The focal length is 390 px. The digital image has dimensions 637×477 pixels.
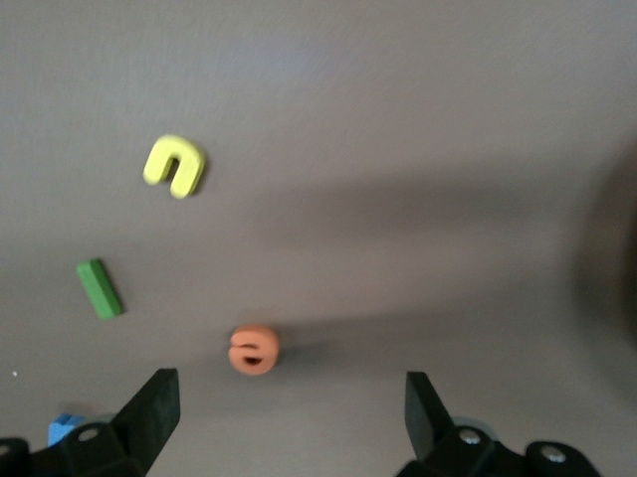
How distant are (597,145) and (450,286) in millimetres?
93

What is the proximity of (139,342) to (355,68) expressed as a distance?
0.18 meters

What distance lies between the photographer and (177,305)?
204 millimetres

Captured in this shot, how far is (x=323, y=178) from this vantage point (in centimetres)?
18.4

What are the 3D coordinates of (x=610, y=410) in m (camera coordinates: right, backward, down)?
(0.158, -0.208, 0.093)

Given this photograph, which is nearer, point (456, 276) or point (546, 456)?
point (546, 456)

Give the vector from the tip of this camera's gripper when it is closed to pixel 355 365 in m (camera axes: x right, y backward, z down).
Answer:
(0.030, -0.044, 0.008)

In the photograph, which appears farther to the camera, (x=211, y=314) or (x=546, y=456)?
(x=211, y=314)

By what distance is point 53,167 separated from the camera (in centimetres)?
18.9

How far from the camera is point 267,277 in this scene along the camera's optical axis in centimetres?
19.8

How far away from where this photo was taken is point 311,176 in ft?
0.60

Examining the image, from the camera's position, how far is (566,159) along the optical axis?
0.18m

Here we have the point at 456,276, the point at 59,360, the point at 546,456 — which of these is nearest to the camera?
the point at 546,456

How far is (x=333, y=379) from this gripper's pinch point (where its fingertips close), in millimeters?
53

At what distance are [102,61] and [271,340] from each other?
15.6 centimetres

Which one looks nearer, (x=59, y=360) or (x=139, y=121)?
(x=139, y=121)

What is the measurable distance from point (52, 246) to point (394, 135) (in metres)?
0.18

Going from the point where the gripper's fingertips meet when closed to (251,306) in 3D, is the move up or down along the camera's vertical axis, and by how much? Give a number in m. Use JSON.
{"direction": "up", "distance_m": 0.025}

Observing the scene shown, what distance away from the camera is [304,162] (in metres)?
0.18

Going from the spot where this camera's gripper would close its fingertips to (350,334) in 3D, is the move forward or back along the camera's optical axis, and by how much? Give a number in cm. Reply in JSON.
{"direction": "forward", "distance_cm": 4.0}

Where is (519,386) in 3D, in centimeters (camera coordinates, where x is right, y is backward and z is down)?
(10.7, -20.7, 7.9)

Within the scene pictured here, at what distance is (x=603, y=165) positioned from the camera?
17.7 cm

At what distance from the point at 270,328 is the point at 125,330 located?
0.261 feet

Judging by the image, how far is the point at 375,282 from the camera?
19.6 cm

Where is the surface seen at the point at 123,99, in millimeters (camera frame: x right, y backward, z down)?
(-93, -180, -66)

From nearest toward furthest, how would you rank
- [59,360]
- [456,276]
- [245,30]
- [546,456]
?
[546,456] < [245,30] < [456,276] < [59,360]

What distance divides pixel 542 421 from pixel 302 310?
0.15 m
